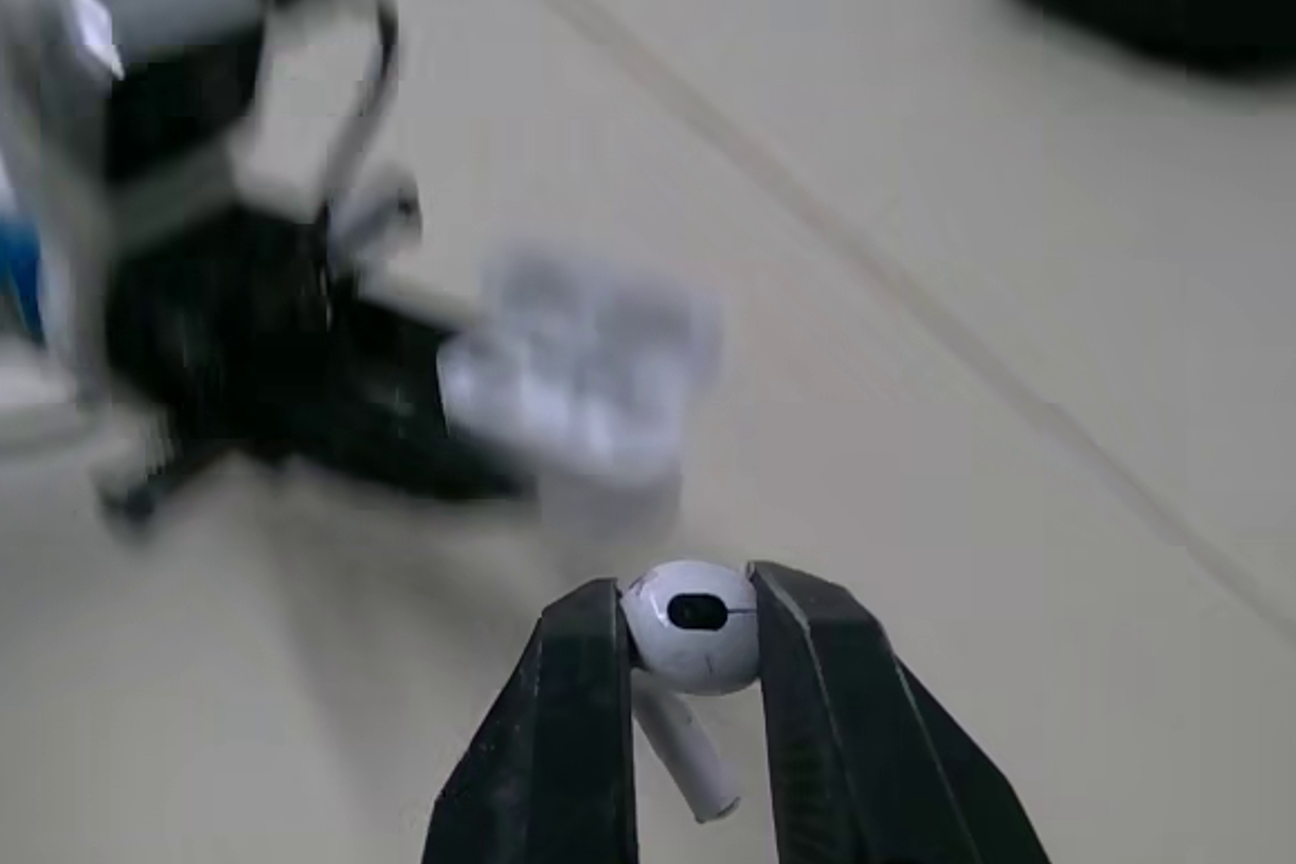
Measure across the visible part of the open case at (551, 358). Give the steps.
Physical size ~ 5.2 cm
Opposite edges: (464, 329), (689, 404)
Apparent size = sqrt((689 - 464)**2 + (404 - 329)**2) = 237 px
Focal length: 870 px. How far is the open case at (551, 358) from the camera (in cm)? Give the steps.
Depth = focal length * physical size / apparent size = 870 * 5.2 / 237 = 19.1 cm
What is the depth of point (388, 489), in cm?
19.3
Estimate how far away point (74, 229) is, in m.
0.178
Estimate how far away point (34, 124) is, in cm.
16.1
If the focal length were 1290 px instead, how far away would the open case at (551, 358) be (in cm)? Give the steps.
Depth = focal length * physical size / apparent size = 1290 * 5.2 / 237 = 28.3 cm
